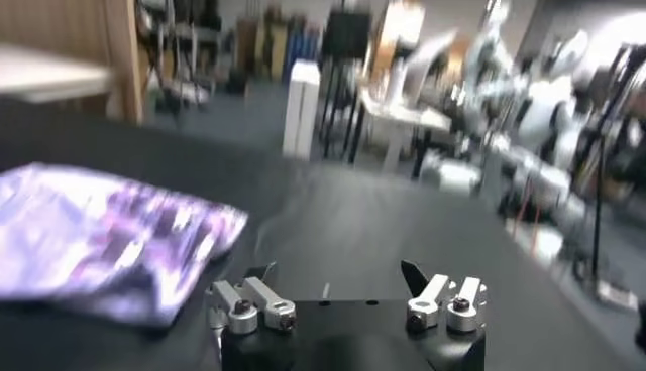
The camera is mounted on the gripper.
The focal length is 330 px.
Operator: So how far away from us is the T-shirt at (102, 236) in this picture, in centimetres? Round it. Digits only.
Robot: 33
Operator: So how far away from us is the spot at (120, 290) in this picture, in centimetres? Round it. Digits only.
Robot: 29
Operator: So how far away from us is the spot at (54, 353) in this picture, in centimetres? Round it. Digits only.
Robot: 24
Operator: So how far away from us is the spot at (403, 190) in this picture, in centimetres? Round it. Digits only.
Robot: 65
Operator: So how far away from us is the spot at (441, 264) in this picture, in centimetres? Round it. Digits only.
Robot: 44
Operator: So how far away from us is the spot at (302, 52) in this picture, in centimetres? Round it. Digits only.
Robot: 656
